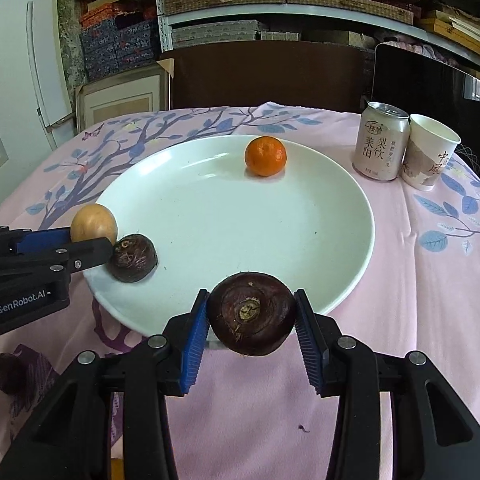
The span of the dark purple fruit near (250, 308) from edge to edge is 4 cm.
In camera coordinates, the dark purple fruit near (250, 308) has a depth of 11 cm.
